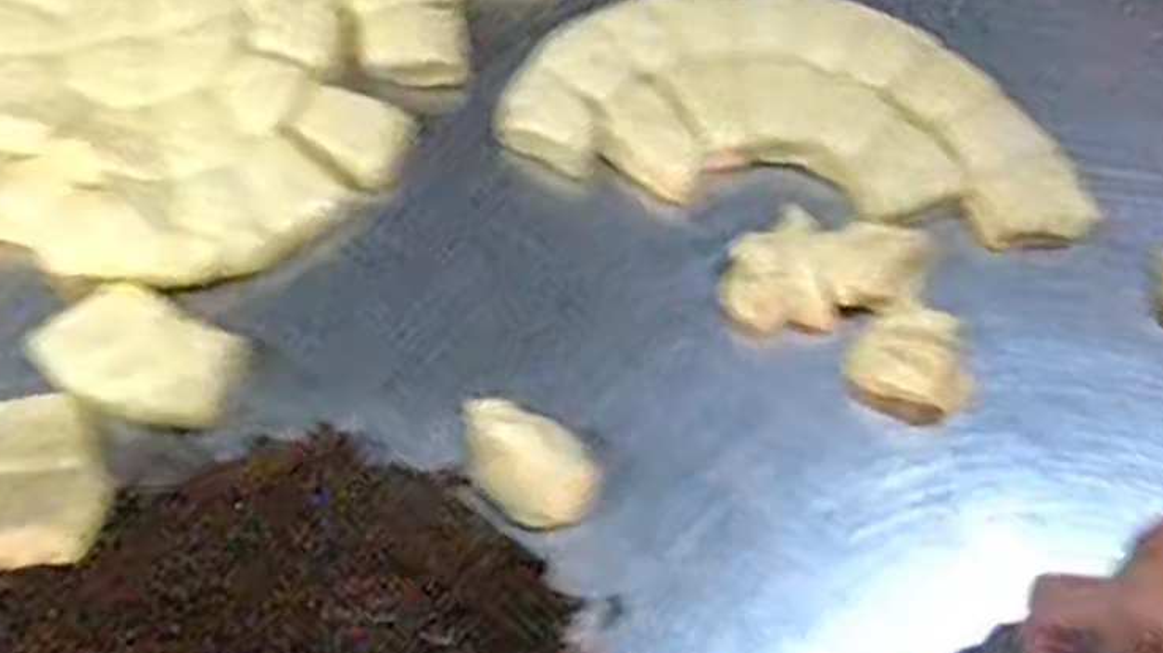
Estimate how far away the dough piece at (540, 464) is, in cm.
59.7
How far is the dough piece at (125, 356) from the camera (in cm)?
62.2
